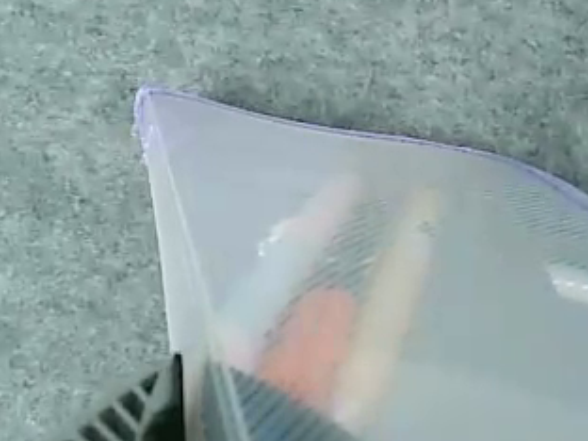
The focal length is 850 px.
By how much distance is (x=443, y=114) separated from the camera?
316mm

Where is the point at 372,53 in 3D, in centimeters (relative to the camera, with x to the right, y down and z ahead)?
(2.9, -6.2, 31.8)

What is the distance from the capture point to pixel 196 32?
0.315m

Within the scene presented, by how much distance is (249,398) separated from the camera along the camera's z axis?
4.65 inches

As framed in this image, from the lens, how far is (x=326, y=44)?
31.6 centimetres

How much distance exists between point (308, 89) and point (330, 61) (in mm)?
14

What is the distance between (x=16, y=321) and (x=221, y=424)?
0.199 m

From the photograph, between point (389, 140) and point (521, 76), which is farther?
point (521, 76)

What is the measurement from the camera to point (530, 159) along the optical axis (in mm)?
315

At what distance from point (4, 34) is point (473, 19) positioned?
173mm

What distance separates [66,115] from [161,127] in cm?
6.0

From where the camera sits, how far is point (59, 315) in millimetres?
294

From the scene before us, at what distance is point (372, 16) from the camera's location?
0.320 metres

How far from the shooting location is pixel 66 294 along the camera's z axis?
0.970ft

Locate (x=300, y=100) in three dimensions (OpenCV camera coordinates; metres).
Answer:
(0.002, -0.044, 0.312)

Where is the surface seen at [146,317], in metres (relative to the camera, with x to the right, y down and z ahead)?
(-0.052, 0.034, 0.296)

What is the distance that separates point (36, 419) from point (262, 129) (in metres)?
0.126

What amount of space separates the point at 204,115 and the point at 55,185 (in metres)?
0.065

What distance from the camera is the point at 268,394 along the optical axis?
12.0cm
